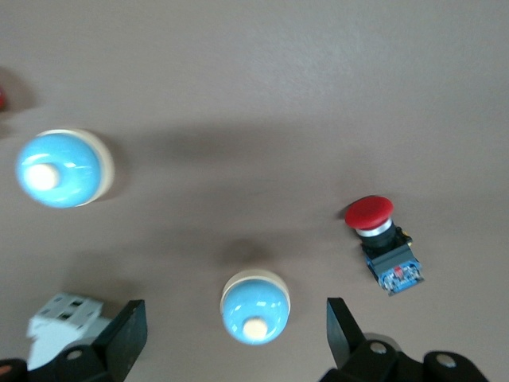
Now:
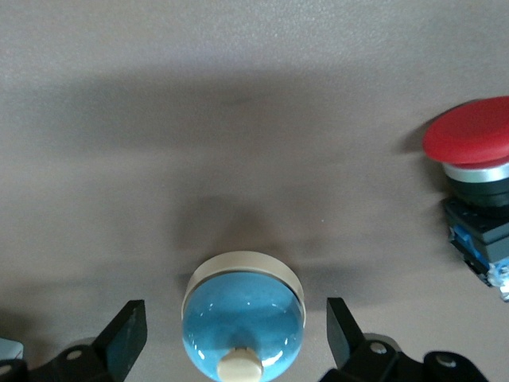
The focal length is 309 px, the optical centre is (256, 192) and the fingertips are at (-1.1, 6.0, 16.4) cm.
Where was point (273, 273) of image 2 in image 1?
[274, 280]
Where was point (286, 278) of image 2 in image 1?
[280, 283]
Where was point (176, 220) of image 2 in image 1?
[222, 250]
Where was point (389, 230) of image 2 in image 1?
[334, 258]
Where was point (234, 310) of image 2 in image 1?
[253, 299]
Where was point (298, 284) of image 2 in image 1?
[286, 286]
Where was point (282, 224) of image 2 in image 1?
[278, 254]
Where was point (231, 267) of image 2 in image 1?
[252, 276]
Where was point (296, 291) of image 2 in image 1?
[285, 290]
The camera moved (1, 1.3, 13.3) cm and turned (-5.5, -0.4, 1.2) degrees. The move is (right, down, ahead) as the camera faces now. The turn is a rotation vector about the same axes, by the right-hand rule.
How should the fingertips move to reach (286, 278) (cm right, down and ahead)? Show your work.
Same point in image 1: (280, 283)
Lens distortion: small
Corrected for the turn = (280, 283) rotated by (5.5, 0.4, -1.2) degrees = (283, 251)
Shift in y = 251 - 278 = -27 px
Pixels from centre = 251 - 192 = 59 px
Depth = (focal length × move down - pixels from centre × move ahead) / shift = (309 × 1.3 - 59 × 13.3) / (-27) = (401.7 - 784.7) / (-27) = -383 / (-27) = 14.2 cm
Right of the camera = (x - centre x) × depth / focal length = (286 - 256) × 14.2 / 309 = 1.4 cm
Down from the camera = (y - centre y) × depth / focal length = (278 - 192) × 14.2 / 309 = 4.0 cm
From the fingertips = (right, down, depth) - fingertips = (1.4, 4.0, 14.2) - (-1.1, 6.0, 16.4) = (2.5, -2.0, -2.2) cm
Would closing now pinch that exact spot? no
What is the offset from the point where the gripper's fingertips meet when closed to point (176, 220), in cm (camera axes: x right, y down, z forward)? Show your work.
Same point in image 1: (222, 250)
Lens distortion: small
Corrected for the turn = (222, 250) rotated by (5.5, 0.4, -1.2) degrees = (226, 220)
Shift in x = 226 - 176 = 50 px
Pixels from centre = 226 - 256 = -30 px
Depth = (focal length × move right - pixels from centre × move ahead) / shift = (309 × 1 - (-30) × 13.3) / 50 = (309 - (-399)) / 50 = 708 / 50 = 14.2 cm
Right of the camera = (x - centre x) × depth / focal length = (176 - 256) × 14.2 / 309 = -3.7 cm
Down from the camera = (y - centre y) × depth / focal length = (220 - 192) × 14.2 / 309 = 1.3 cm
From the fingertips = (right, down, depth) - fingertips = (-3.7, 1.3, 14.2) - (-1.1, 6.0, 16.4) = (-2.6, -4.7, -2.2) cm
Would closing now pinch that exact spot? no
